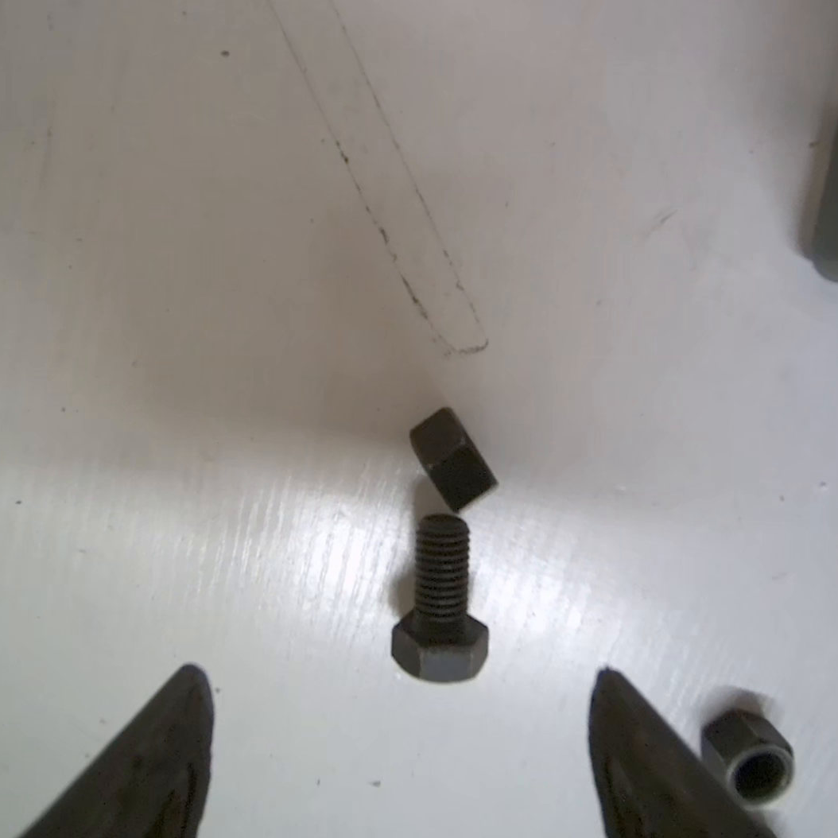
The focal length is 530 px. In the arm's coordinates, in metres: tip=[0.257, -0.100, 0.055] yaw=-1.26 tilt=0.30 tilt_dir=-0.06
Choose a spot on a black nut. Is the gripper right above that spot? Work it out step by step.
Black nut: at (745, 749)
Spot straight below the gripper: (381, 567)
Gap right in the picture ≈ 0.098 m
Gap up in the picture ≈ -0.048 m
Picture right, in the arm's axes = (cos(yaw), sin(yaw)) = (cos(-1.26), sin(-1.26)) = (0.306, -0.952)
Picture up, in the arm's axes = (-sin(yaw), cos(yaw)) = (0.952, 0.306)
Move = gap right * picture right + gap up * picture up = 0.098 * (0.306, -0.952) + (-0.048) * (0.952, 0.306) = (-0.016, -0.108) m
Target = tip + move = (0.257, -0.100) + (-0.016, -0.108) = (0.241, -0.208) m
Distance to move = sqrt((-0.016)^2 + (-0.108)^2) = 0.109 m
Lined up (within 0.02 m)? 0.109 >= 0.02, so no
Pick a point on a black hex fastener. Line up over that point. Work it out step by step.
Black hex fastener: at (448, 454)
Spot straight below the gripper: (381, 567)
Gap right in the picture ≈ 0.012 m
Gap up in the picture ≈ 0.035 m
Picture right, in the arm's axes = (cos(yaw), sin(yaw)) = (cos(-1.26), sin(-1.26)) = (0.306, -0.952)
Picture up, in the arm's axes = (-sin(yaw), cos(yaw)) = (0.952, 0.306)
Move = gap right * picture right + gap up * picture up = 0.012 * (0.306, -0.952) + 0.035 * (0.952, 0.306) = (0.037, -0.001) m
Target = tip + move = (0.257, -0.100) + (0.037, -0.001) = (0.294, -0.101) m
Distance to move = sqrt(0.037^2 + (-0.001)^2) = 0.037 m
Lined up to begin with (within 0.02 m)? 0.037 >= 0.02, so no
